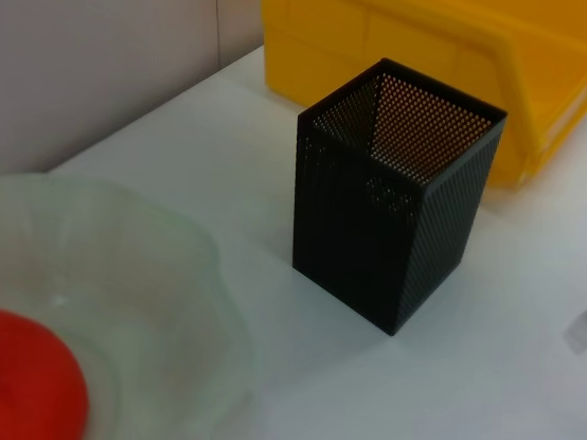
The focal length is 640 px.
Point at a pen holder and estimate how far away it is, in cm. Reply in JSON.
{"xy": [394, 218], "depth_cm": 28.9}
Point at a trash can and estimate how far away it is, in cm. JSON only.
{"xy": [447, 17], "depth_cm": 35.1}
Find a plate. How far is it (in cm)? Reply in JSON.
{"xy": [162, 282], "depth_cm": 33.3}
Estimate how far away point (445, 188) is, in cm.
28.8
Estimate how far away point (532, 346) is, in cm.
33.5
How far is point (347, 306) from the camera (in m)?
0.354
